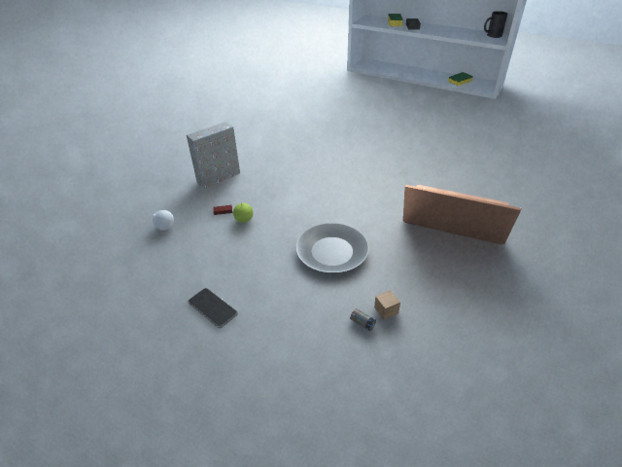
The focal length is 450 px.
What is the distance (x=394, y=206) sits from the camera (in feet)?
5.12

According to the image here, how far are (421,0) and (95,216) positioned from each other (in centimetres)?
183.9

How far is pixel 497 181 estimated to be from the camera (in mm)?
1664

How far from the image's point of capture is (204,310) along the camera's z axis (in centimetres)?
122.1

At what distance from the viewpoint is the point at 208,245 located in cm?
142.9

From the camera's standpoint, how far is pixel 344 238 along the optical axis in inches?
56.43

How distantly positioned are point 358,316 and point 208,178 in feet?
2.67

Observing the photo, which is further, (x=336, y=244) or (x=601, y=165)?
(x=601, y=165)

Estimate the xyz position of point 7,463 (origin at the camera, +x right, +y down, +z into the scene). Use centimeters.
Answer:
(-63.5, 48.1, 93.6)

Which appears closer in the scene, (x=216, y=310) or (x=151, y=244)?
(x=216, y=310)

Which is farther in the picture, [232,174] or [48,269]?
[232,174]

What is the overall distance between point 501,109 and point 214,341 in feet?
5.61

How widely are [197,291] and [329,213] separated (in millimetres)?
522

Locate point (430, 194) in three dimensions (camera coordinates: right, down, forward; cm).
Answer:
(34.8, -11.5, 130.8)

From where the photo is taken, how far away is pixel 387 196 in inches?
63.34

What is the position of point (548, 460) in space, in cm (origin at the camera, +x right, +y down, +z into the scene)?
(48.9, 46.7, 92.1)

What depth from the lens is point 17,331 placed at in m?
1.19

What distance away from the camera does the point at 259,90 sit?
2301mm

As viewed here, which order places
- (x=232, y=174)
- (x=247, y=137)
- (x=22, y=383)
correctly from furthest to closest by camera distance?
(x=247, y=137), (x=232, y=174), (x=22, y=383)

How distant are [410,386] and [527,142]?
1.29 meters

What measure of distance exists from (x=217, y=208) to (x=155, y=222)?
21.1 centimetres

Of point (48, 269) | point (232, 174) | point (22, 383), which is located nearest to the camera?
point (22, 383)

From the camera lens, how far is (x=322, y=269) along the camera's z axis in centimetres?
131.0
